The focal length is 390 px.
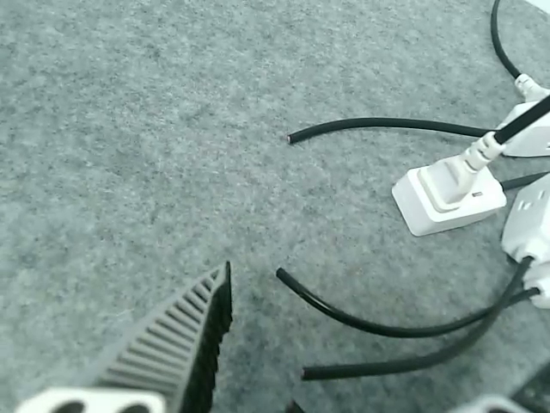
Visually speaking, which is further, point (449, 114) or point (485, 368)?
point (449, 114)

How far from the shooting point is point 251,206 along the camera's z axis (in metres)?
0.18

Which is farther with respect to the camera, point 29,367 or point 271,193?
point 271,193

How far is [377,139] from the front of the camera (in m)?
0.22

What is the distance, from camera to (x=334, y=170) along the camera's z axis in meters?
0.20

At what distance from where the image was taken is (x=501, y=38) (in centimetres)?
30.0

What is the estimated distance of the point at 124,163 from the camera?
0.18 metres

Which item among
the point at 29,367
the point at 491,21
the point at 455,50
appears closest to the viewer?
the point at 29,367

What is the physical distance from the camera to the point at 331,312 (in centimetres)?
16.4

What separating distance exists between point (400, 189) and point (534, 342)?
93mm

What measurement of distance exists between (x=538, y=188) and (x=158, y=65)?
0.21 meters

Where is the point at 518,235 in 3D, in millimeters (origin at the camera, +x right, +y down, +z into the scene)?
(119, 13, 189)

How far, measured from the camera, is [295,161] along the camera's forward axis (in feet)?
0.65

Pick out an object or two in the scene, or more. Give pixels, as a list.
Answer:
- cords (387, 329)

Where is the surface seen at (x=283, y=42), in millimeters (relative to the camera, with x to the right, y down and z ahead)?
(6, -103, 241)

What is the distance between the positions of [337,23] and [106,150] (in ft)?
0.57

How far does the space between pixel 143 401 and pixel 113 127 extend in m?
0.15

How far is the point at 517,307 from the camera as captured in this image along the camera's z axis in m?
0.19
